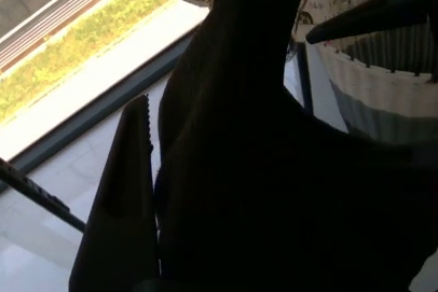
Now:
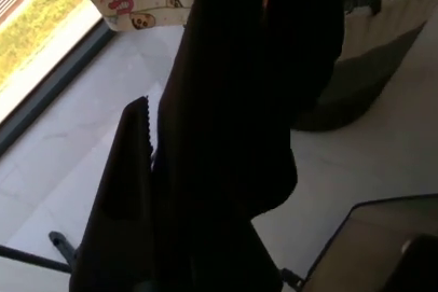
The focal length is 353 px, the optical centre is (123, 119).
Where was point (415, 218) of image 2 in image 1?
out of view
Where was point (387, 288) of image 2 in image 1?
out of view
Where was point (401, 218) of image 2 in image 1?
out of view
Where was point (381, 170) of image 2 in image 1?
out of view
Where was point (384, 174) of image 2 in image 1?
out of view
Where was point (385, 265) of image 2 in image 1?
out of view
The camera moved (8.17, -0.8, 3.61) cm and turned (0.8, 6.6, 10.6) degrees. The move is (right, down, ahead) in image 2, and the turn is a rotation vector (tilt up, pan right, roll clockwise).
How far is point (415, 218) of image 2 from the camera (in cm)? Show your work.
In image 1: out of view, so can't triangulate
Estimated depth: about 61.1 cm
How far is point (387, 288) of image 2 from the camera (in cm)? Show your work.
In image 1: out of view, so can't triangulate
Estimated depth: about 57.8 cm
